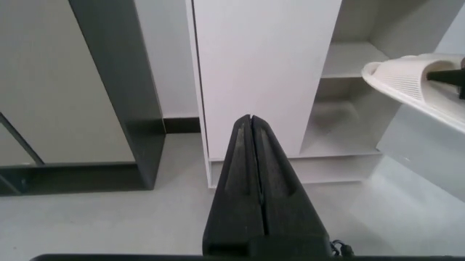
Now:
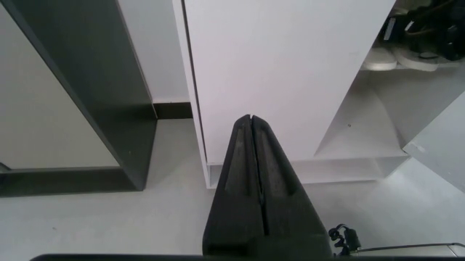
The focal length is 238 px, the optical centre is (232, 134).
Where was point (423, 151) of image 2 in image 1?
[391, 146]
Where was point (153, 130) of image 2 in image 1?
[162, 143]
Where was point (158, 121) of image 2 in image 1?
[167, 135]
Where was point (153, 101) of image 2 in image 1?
[163, 116]
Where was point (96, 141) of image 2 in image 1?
[119, 135]
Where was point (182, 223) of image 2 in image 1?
[185, 218]
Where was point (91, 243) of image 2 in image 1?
[104, 234]
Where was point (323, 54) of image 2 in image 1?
[292, 59]
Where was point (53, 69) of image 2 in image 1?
[99, 70]
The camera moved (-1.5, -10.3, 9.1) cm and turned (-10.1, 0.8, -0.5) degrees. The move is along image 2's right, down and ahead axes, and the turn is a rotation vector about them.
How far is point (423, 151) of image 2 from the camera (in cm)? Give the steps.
Match in image 1: (391, 146)
Lens distortion: small
With the camera's turn undone = (391, 146) rotated by (10.1, -0.8, 0.5) degrees = (387, 105)
Shift in y = 105 - 151 = -46 px
Pixels from centre = 105 - 134 = -29 px
Depth = (focal length * move down - pixels from centre * move ahead) / shift = (238 * (-10.3) - (-29) * 9.1) / (-46) = (-2451.4 - (-263.9)) / (-46) = -2187.5 / (-46) = 47.6 cm
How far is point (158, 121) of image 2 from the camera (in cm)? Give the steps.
Match in image 1: (167, 135)
Lens distortion: small
With the camera's turn undone = (167, 135) rotated by (10.1, -0.8, 0.5) degrees = (163, 92)
Shift in y = 92 - 121 = -29 px
Pixels from centre = 92 - 134 = -42 px
Depth = (focal length * move down - pixels from centre * move ahead) / shift = (238 * (-10.3) - (-42) * 9.1) / (-29) = (-2451.4 - (-382.2)) / (-29) = -2069.2 / (-29) = 71.4 cm
